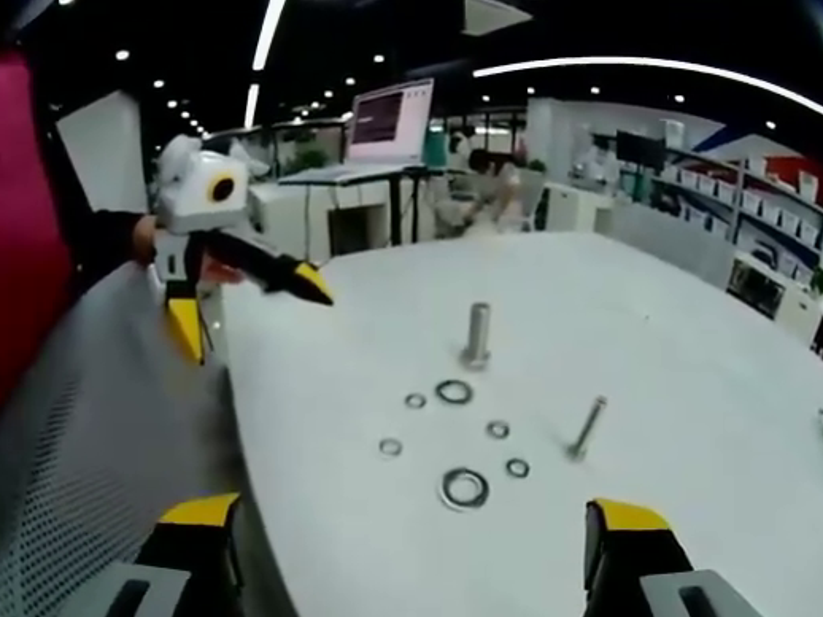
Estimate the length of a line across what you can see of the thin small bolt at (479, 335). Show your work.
Actual size ≈ 6.8 cm
Opposite edges: (472, 370), (486, 304)
Apparent size = √((486 − 472)² + (370 − 304)²) = 67 px
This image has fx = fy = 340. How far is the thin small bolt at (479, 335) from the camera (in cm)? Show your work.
Depth = focal length × actual size ÷ apparent size = 340 × 6.8 ÷ 67 = 34.5 cm
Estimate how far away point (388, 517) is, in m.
0.206
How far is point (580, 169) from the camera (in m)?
3.652
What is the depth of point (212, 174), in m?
0.217
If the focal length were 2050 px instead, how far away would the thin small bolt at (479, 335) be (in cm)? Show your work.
Depth = focal length × actual size ÷ apparent size = 2050 × 6.8 ÷ 67 = 208.1 cm
